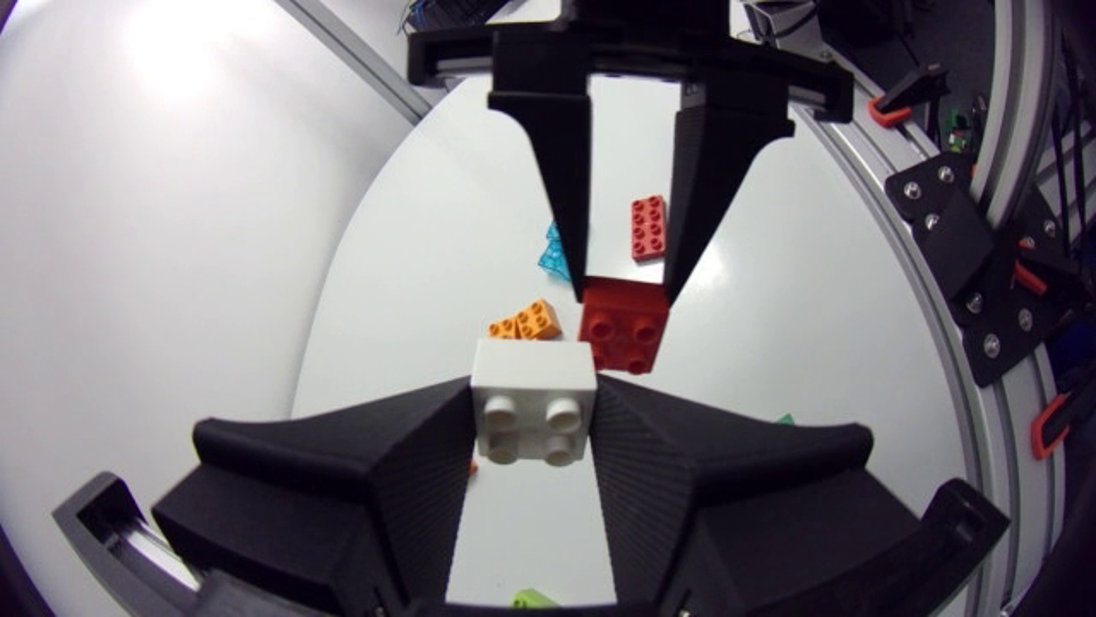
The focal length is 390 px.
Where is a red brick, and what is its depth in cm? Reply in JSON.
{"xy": [624, 326], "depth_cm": 13.3}
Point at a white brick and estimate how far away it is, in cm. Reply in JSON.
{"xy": [535, 403], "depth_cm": 9.8}
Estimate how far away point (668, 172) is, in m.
0.360
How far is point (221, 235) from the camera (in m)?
0.601
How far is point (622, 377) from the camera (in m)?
0.288
